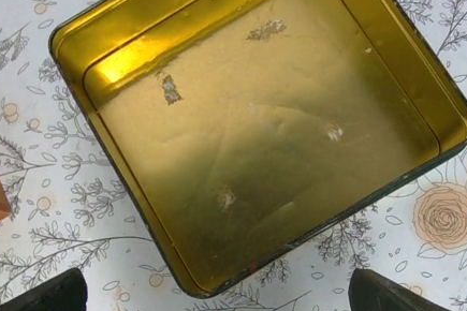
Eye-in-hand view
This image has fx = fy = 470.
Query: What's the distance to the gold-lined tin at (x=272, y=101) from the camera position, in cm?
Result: Approximately 28.8 cm.
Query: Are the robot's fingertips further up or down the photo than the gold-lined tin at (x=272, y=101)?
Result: Down.
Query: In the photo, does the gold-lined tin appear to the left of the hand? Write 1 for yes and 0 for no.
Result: 0
